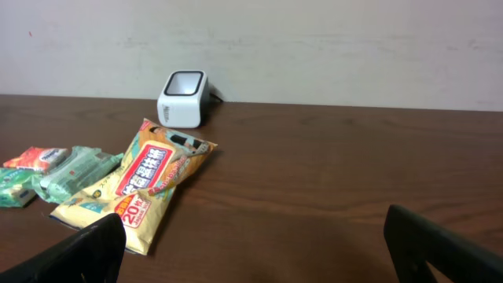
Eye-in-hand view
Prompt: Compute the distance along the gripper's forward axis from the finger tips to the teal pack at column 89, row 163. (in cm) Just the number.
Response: 25.0

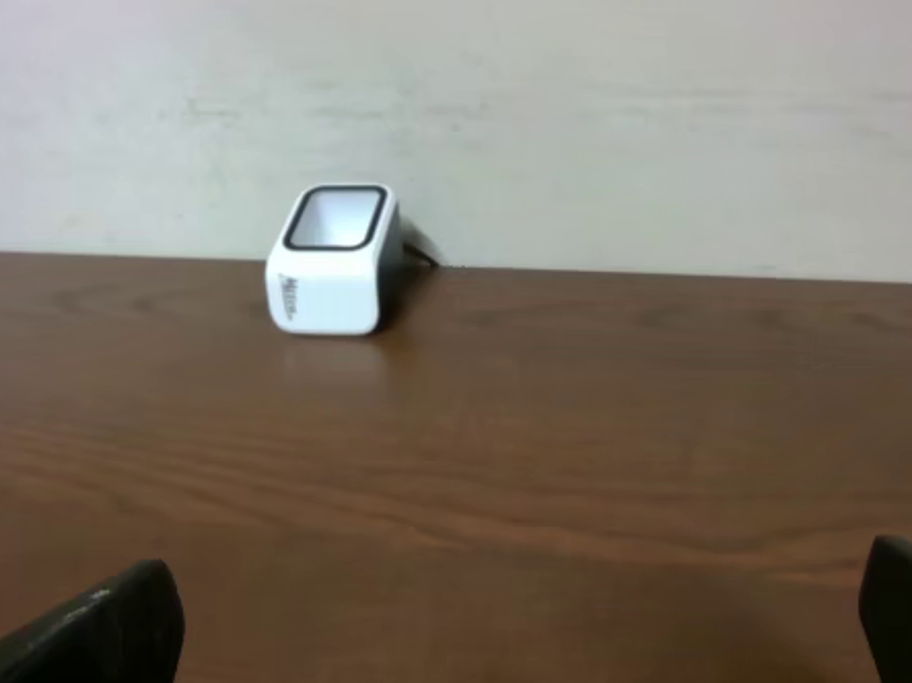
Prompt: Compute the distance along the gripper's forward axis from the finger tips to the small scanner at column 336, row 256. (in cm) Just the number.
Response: 40.5

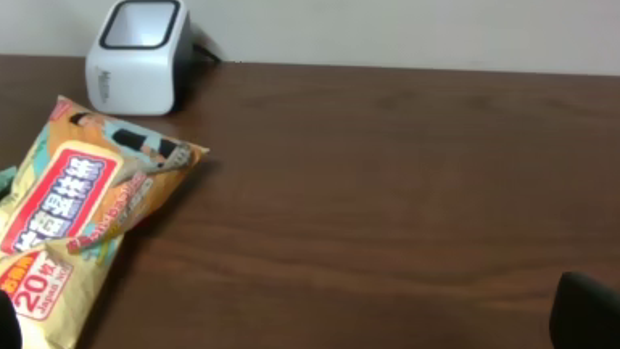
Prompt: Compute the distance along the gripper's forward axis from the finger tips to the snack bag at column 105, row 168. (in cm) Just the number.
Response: 23.5

